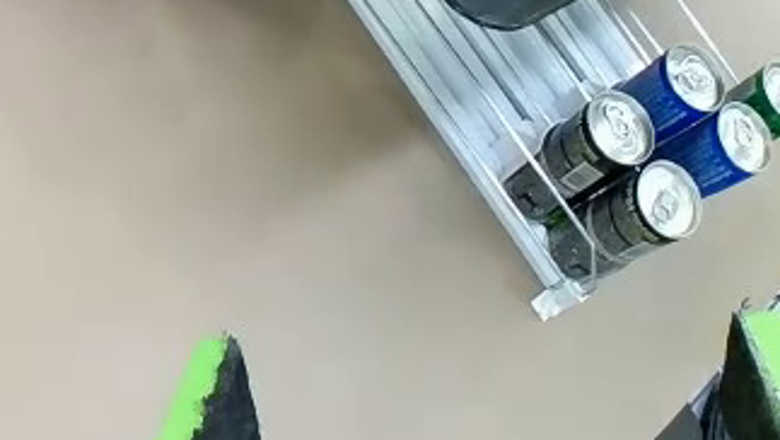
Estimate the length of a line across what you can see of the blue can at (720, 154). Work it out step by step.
Physical span ≈ 4.8 cm
Endpoints: (700, 122), (738, 181)
Span in pixels = sqrt((738 - 700)^2 + (181 - 122)^2) = 70 px
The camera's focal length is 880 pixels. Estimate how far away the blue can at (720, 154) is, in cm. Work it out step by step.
Distance = focal length * physical span / span in pixels = 880 * 4.8 / 70 = 60.3 cm
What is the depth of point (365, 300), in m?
0.564
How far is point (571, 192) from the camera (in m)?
0.571
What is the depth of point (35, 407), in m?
0.450
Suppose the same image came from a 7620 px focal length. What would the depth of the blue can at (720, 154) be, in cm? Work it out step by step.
Distance = focal length * physical span / span in pixels = 7620 * 4.8 / 70 = 522.5 cm
